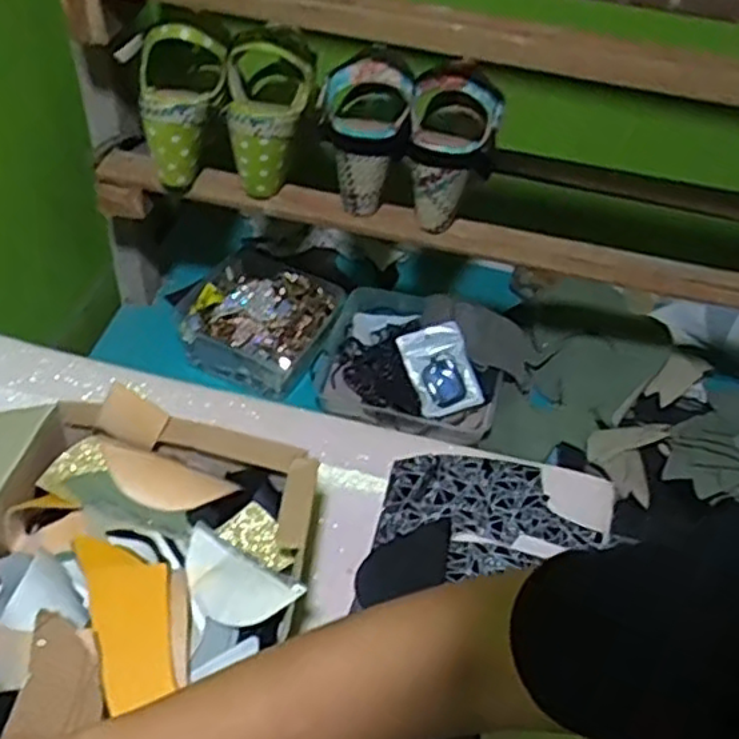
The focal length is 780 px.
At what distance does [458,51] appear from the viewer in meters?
0.615

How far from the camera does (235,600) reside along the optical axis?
0.502 meters

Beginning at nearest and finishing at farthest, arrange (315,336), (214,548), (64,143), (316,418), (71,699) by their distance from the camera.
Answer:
(71,699)
(214,548)
(316,418)
(64,143)
(315,336)

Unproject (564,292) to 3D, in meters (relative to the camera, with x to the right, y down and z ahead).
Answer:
(0.251, -0.098, 1.001)

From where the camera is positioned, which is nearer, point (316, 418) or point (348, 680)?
point (348, 680)

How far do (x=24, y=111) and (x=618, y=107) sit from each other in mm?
591

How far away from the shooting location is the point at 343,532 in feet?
2.095

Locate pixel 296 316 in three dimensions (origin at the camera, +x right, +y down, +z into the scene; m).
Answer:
(-0.084, -0.061, 0.906)

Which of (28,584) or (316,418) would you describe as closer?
(28,584)

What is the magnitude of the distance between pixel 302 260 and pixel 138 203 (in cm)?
34.6

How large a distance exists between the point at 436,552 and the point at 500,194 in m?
0.444

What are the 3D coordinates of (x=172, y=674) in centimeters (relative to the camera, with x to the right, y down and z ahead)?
(-11.8, 18.3, 46.7)

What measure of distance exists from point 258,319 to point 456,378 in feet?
0.757

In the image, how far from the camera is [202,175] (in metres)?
0.754

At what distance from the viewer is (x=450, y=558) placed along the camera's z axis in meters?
0.637

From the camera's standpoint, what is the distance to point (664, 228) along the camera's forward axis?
35.33 inches

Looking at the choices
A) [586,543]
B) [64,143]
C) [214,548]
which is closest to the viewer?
[214,548]

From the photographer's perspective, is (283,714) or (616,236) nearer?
(283,714)

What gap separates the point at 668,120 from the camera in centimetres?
81.4

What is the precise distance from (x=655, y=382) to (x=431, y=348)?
283mm

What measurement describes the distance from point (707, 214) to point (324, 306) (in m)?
0.435

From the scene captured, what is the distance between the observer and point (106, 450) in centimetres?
56.7

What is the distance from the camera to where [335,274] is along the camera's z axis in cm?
110.0
